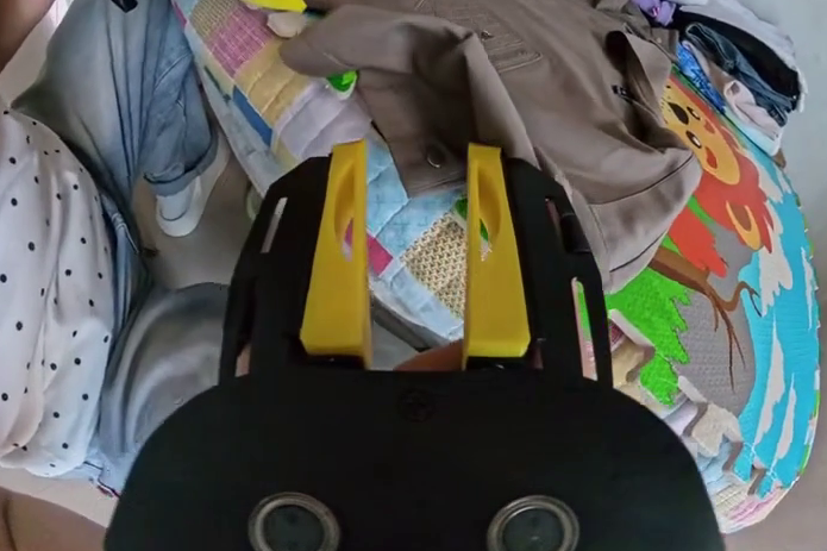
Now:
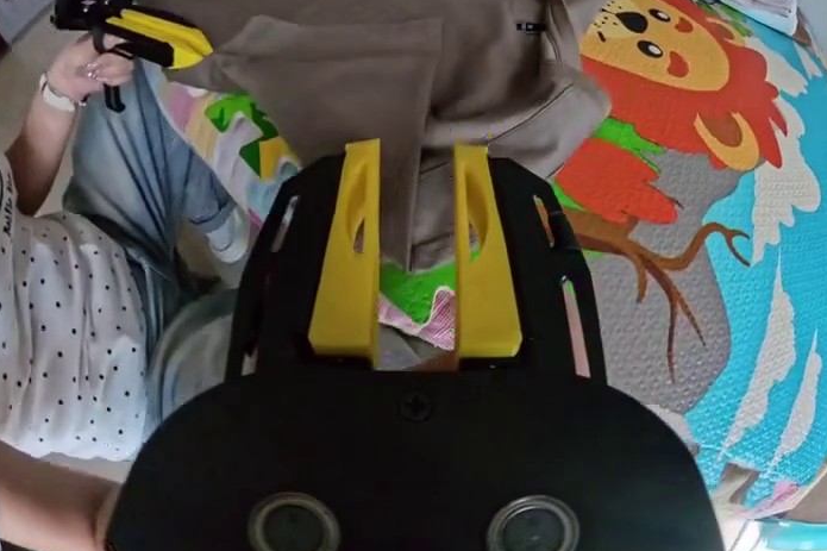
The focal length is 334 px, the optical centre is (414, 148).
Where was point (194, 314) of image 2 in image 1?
[170, 309]
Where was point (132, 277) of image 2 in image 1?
[107, 235]
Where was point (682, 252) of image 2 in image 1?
[731, 299]
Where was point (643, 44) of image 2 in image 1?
[689, 134]
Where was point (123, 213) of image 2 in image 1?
[96, 146]
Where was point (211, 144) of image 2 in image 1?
[282, 100]
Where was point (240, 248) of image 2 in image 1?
[191, 221]
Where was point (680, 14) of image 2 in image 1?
[704, 116]
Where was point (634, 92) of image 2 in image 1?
hidden
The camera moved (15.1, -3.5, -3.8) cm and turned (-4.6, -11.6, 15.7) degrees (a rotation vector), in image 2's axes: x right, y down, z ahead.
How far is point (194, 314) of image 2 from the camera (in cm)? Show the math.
Match in image 1: (170, 309)
Lens distortion: too large to triangulate
Depth ≈ 34.3 cm
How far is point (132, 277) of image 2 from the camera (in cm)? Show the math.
Match in image 1: (107, 235)
Lens distortion: too large to triangulate
Depth ≈ 31.7 cm
